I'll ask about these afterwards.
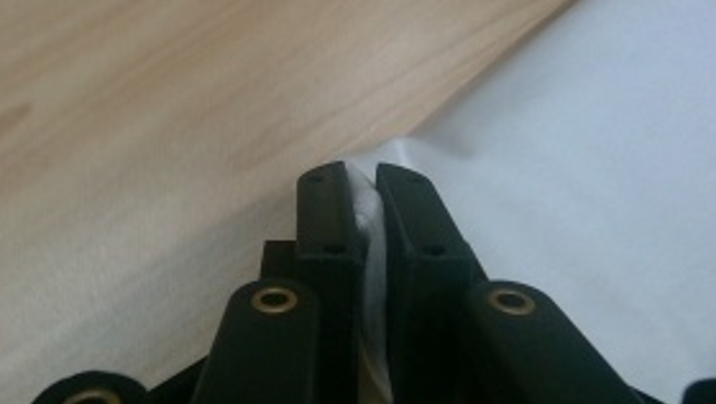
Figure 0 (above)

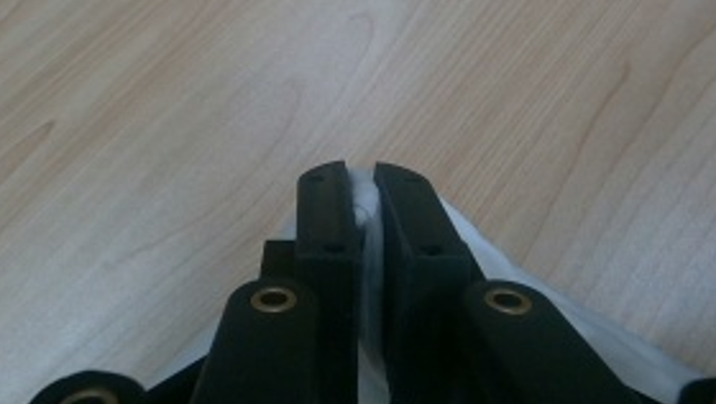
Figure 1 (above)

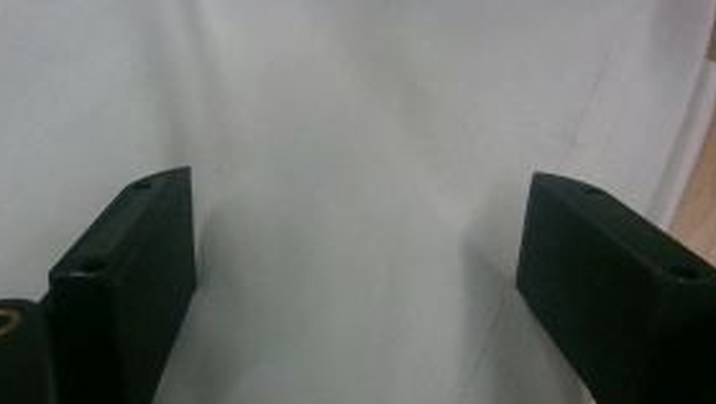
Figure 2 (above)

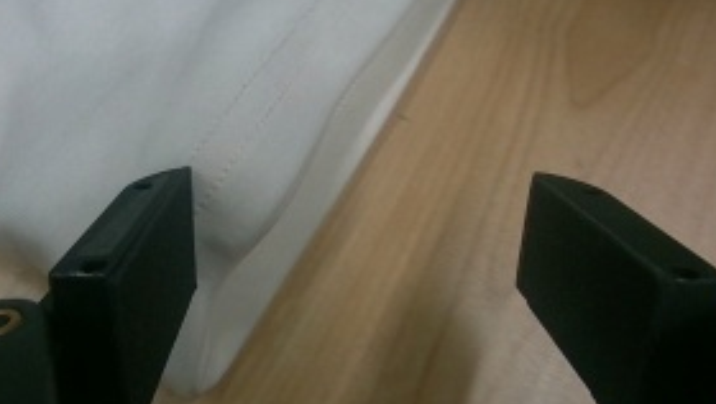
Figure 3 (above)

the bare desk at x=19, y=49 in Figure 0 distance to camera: 15.7 centimetres
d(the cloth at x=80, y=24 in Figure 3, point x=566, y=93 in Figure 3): 12.1 centimetres
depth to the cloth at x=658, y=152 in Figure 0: 17.8 centimetres
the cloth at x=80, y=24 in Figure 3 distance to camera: 11.1 centimetres
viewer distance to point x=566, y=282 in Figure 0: 15.3 centimetres
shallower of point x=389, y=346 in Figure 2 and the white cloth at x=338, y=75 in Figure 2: point x=389, y=346 in Figure 2
